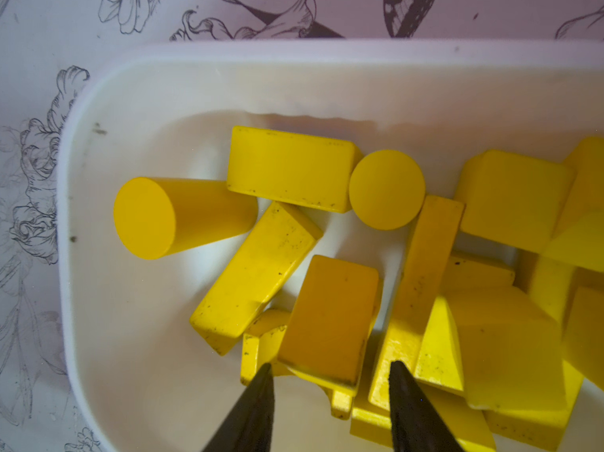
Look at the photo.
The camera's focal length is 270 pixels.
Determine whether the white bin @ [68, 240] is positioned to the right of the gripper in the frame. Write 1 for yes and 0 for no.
0
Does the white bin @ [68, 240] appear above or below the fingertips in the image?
above
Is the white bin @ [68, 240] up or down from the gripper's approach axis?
up
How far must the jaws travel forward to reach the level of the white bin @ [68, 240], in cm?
3.1 centimeters
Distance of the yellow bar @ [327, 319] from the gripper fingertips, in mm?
19 millimeters
